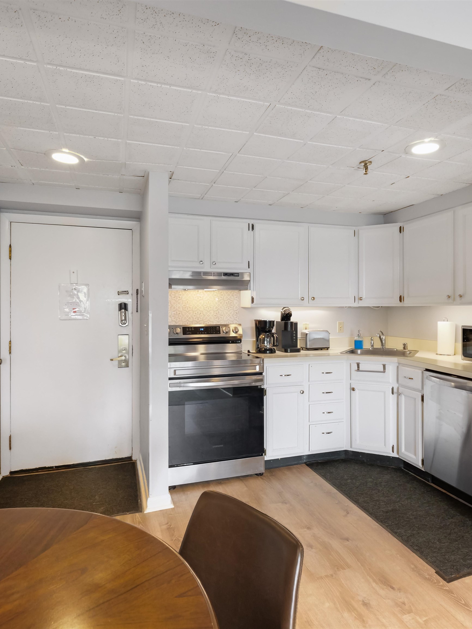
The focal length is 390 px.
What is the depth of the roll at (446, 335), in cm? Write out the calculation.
Edges: (446, 320), (445, 355)
Physical size ≈ 29.1 cm
Size in the image = √((446 - 445)² + (355 - 320)²) = 35 px
Distance from the camera = focal length · physical size / size in the image = 390 · 29.1 / 35 = 324.3 cm
